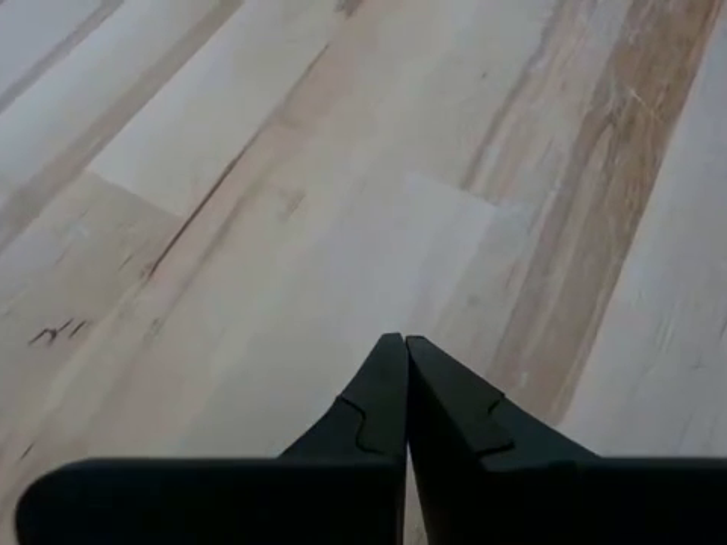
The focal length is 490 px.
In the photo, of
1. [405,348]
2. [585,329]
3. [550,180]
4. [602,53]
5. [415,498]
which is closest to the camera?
[405,348]

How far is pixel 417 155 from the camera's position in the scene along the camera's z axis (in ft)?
0.578

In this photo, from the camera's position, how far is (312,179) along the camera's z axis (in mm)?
171

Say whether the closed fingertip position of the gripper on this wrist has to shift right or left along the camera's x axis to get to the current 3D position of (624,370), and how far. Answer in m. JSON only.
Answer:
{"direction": "right", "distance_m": 0.068}

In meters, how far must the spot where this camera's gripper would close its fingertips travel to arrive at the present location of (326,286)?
0.053

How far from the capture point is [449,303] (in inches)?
6.04

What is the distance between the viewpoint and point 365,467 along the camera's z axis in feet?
0.113

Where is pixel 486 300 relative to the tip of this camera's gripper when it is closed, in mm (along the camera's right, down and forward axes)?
(29, -10, 45)

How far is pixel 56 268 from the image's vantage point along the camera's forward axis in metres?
0.156

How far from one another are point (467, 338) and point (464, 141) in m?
0.074

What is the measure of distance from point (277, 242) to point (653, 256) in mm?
124

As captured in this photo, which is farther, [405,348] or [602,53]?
[602,53]

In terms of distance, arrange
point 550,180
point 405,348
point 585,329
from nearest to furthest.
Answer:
point 405,348
point 585,329
point 550,180

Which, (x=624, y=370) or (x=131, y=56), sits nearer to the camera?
(x=624, y=370)

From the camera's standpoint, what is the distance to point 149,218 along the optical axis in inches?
6.46

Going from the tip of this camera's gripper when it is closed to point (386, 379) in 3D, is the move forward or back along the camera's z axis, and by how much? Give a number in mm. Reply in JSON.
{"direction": "back", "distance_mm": 28}

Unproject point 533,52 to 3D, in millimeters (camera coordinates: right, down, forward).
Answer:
(69, -89, 198)

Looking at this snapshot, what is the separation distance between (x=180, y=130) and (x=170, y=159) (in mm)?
13

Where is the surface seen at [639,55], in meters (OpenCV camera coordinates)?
(0.112, -0.088, 0.198)

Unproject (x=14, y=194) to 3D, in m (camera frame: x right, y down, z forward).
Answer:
(-0.121, -0.027, 0.167)

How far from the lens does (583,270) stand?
15.9 cm

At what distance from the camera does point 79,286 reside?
0.505ft

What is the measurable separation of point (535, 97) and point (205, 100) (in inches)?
4.97

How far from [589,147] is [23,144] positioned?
0.677 feet

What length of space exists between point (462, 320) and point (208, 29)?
0.513 ft

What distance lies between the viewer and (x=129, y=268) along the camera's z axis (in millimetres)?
157

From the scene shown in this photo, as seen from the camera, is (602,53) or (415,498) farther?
(602,53)
